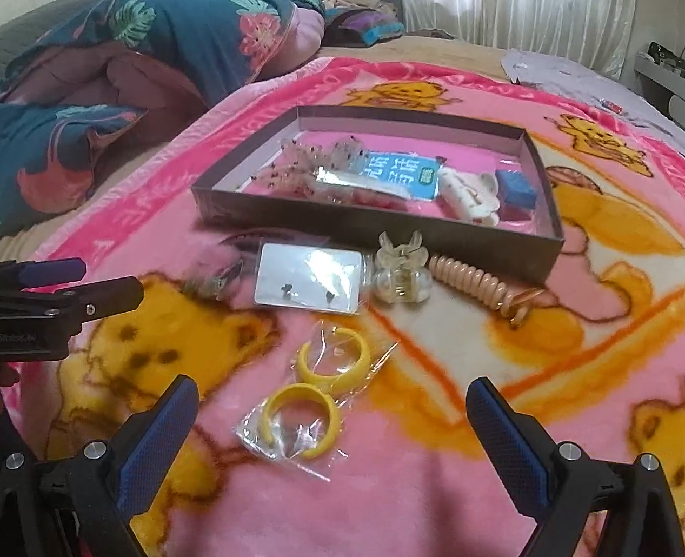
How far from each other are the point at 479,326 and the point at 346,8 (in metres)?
1.525

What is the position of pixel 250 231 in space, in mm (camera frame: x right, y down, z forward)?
(-70, -36, 246)

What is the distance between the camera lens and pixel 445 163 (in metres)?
0.332

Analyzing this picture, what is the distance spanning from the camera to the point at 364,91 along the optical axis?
1.797ft

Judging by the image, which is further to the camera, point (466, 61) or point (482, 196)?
point (466, 61)

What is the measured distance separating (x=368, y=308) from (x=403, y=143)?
254 mm

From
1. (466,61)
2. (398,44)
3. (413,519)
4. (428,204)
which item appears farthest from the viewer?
(398,44)

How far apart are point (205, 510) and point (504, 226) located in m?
0.289

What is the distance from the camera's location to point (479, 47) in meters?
1.140

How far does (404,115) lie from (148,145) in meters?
0.478

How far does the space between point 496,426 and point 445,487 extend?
0.064m

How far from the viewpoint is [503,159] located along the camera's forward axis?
0.341 metres

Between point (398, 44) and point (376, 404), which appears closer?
point (376, 404)

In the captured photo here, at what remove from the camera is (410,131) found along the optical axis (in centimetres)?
38.2

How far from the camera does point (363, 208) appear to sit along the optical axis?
219mm

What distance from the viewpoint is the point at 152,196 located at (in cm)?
34.6

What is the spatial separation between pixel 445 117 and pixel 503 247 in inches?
9.25

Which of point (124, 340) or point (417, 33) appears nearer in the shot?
point (124, 340)

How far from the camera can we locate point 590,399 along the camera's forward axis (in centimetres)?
14.4

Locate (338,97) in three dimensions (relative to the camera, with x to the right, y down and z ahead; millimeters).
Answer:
(-5, -325, 531)

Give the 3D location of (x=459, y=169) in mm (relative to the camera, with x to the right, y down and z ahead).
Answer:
(124, -116, 323)

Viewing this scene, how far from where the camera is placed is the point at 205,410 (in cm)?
15.6

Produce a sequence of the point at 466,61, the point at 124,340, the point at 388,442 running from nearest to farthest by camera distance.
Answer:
the point at 388,442, the point at 124,340, the point at 466,61
